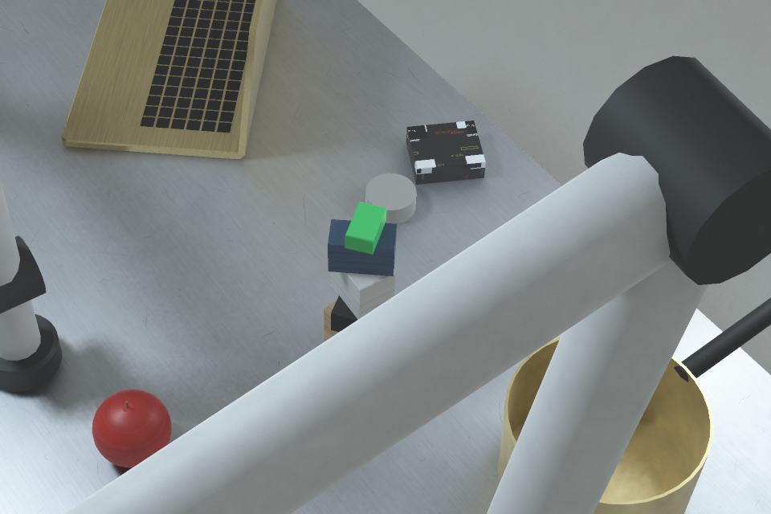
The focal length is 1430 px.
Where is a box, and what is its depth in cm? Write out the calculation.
Pixel: (445, 152)
Endpoints: (410, 155), (481, 148)
Apparent size = sqrt((481 - 410)^2 + (155 - 148)^2) = 71 px
Physical size ≈ 8.7 cm
Distance = focal length * physical size / apparent size = 1430 * 8.7 / 71 = 175.2 cm
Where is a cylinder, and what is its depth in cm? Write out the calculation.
Pixel: (393, 196)
Endpoints: (365, 198), (415, 198)
Apparent size = 415 - 365 = 50 px
Physical size ≈ 5.8 cm
Distance = focal length * physical size / apparent size = 1430 * 5.8 / 50 = 165.9 cm
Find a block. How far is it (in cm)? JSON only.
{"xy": [359, 259], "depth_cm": 143.4}
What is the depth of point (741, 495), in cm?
145.3
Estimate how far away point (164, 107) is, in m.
1.784
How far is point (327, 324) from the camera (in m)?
1.538
